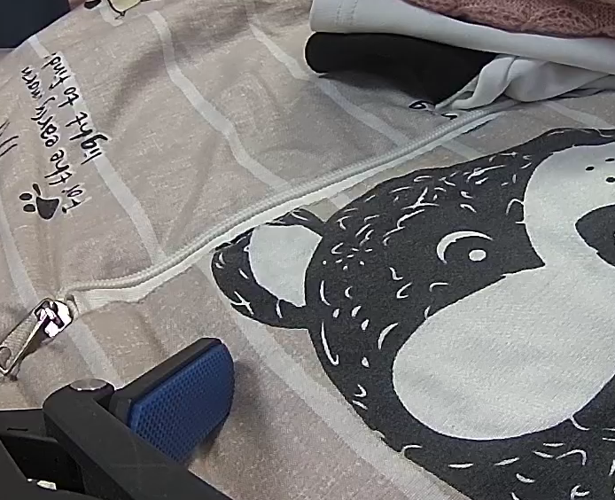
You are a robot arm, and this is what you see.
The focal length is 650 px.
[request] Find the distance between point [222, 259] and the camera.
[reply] Around 7.6 in.
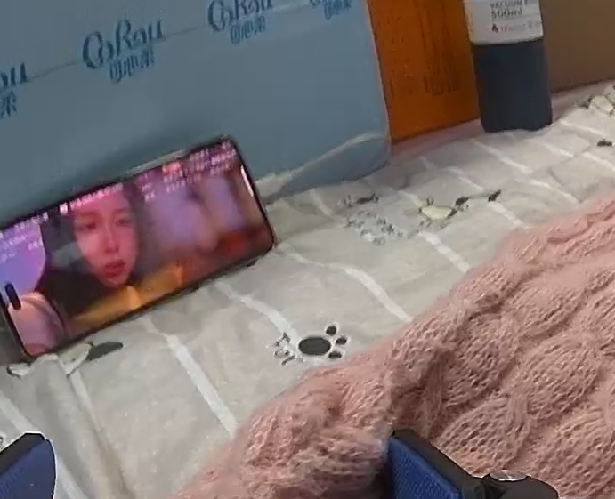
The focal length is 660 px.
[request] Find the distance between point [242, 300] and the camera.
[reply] Around 12.1 in.
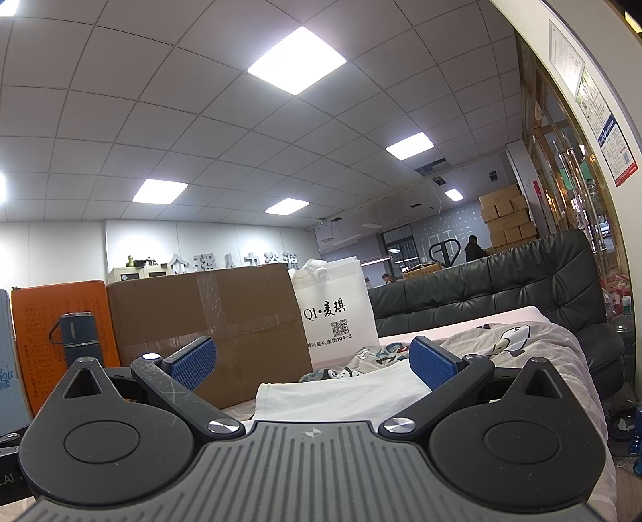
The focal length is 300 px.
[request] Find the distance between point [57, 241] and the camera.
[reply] Around 110.9 in.
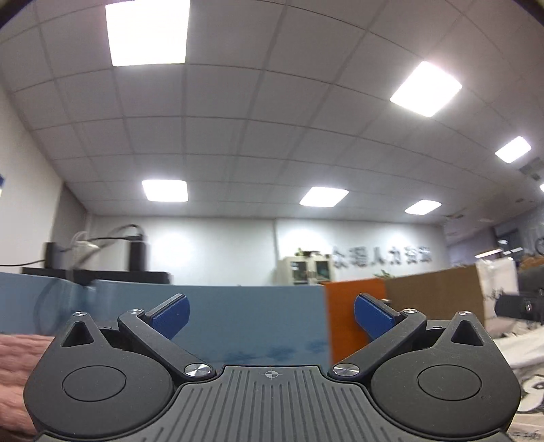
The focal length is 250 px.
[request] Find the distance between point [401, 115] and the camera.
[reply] Around 85.3 in.
